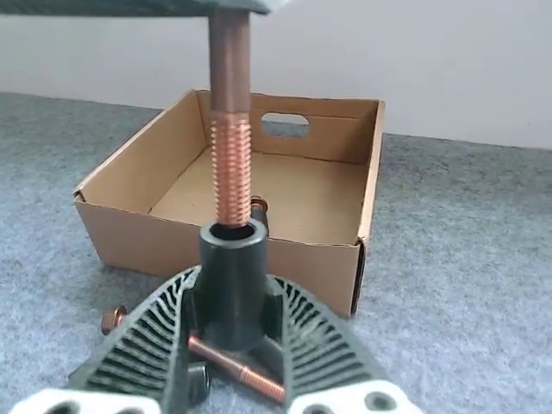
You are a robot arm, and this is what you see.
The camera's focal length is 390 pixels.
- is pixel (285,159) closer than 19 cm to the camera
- nope
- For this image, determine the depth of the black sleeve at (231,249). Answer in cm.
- 9.4 cm
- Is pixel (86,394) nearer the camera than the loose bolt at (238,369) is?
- yep
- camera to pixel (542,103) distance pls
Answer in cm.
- 35.9 cm
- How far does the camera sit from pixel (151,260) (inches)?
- 10.0 in
